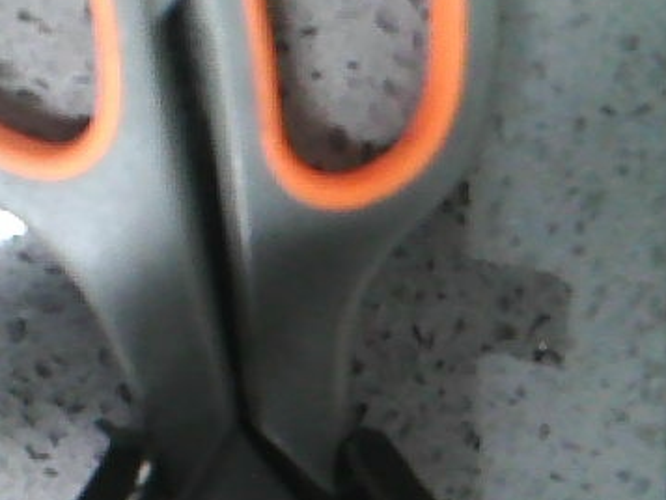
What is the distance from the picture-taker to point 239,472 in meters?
0.109

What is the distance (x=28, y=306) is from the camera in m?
0.114

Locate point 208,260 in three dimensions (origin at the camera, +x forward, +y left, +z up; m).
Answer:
(0.104, 0.014, -0.001)

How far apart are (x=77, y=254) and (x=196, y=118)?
0.021 m

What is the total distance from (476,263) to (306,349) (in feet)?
0.092

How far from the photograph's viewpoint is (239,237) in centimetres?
10.2

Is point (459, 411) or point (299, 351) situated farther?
point (459, 411)

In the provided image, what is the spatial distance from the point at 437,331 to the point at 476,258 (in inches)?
0.43

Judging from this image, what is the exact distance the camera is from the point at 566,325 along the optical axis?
4.94 inches

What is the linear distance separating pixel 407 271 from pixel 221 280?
0.026m

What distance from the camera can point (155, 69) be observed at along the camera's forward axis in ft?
0.316

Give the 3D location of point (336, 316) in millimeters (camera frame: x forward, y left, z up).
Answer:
(106, 0, -8)

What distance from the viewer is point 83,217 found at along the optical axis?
0.329ft

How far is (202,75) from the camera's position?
0.100 meters

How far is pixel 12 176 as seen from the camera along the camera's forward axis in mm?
98

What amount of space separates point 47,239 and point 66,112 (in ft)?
0.051

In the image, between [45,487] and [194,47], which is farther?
[45,487]

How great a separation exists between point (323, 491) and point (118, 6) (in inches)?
2.39

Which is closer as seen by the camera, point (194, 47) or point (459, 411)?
point (194, 47)

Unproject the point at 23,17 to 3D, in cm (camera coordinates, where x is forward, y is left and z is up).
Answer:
(10.2, 3.5, 2.7)

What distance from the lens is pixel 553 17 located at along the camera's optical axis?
0.114 m
